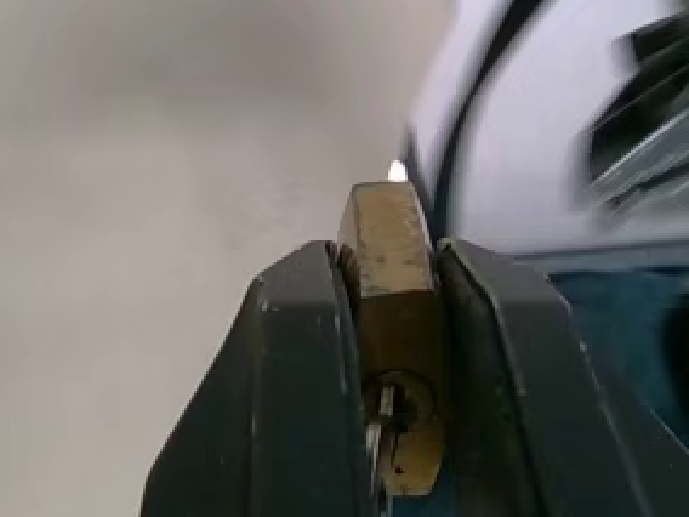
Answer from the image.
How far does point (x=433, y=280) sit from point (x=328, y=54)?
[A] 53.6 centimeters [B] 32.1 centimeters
B
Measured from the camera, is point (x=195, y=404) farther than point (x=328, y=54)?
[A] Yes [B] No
B
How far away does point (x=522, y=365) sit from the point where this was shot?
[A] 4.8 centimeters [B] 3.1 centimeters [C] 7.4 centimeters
C
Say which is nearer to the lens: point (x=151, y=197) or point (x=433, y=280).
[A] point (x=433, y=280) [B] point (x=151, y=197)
A
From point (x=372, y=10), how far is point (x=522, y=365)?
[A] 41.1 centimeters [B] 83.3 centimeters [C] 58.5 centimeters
A
